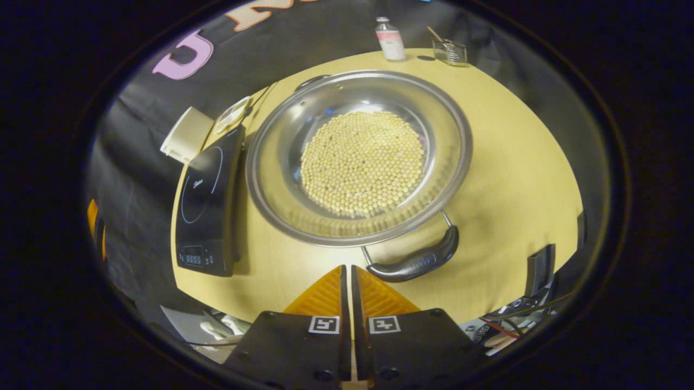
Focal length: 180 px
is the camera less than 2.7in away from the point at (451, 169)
nope
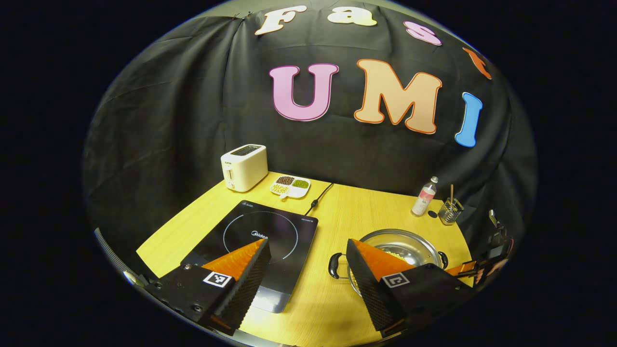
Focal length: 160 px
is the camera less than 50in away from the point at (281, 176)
yep
